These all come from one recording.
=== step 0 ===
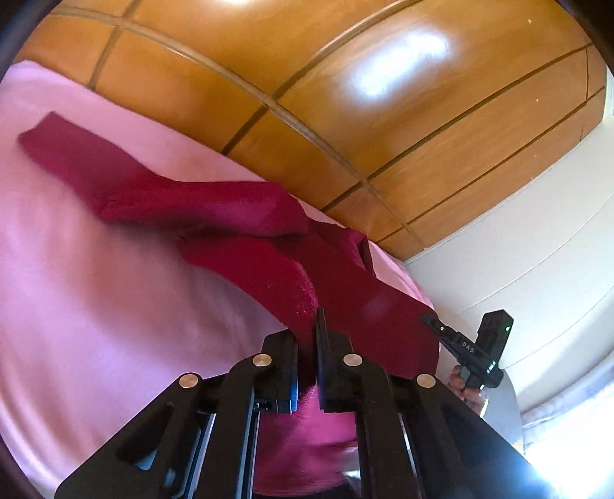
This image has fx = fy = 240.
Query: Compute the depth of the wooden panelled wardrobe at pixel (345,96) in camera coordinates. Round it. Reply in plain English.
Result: 45cm from the camera.
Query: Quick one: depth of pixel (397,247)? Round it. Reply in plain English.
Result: Maybe 104cm.
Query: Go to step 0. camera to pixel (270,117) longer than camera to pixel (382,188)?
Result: no
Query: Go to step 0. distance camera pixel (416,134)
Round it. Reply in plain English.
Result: Its depth is about 54cm.
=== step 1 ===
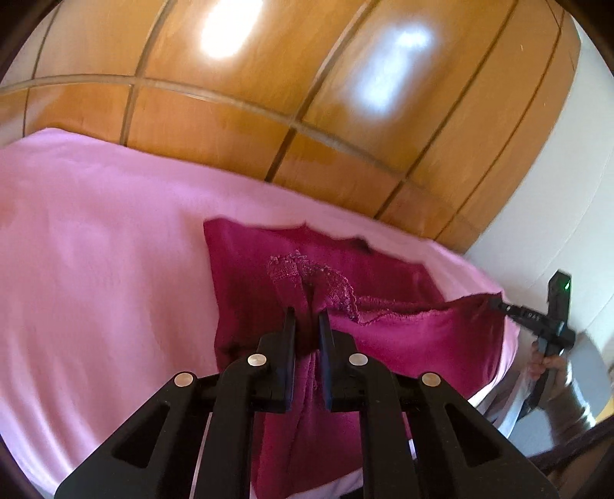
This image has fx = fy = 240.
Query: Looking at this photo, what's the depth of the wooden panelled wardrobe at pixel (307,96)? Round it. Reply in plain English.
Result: About 43cm from the camera.
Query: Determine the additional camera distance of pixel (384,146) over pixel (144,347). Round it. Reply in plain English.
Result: Pixel (384,146) is farther by 43cm.
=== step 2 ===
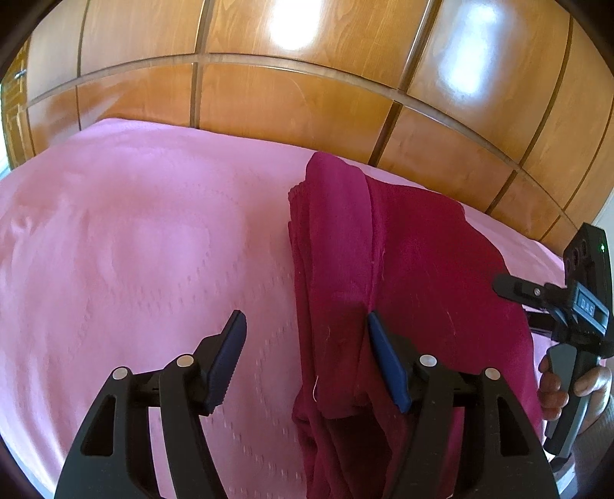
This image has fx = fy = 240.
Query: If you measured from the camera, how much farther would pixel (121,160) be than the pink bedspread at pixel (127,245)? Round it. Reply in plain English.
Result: Something like 8cm.
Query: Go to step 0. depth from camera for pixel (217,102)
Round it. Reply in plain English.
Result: Around 41cm.
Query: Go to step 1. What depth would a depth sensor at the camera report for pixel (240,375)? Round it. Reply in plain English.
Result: Roughly 7cm from the viewpoint.
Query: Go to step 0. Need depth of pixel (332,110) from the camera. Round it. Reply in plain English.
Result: 48cm or so.
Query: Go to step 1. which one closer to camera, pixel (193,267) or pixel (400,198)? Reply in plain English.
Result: Looks like pixel (193,267).
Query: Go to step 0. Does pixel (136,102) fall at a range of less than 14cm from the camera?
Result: no
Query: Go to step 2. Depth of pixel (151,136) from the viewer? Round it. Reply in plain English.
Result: Its depth is about 31cm.
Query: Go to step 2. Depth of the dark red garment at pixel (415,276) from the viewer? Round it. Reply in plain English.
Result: Around 14cm.
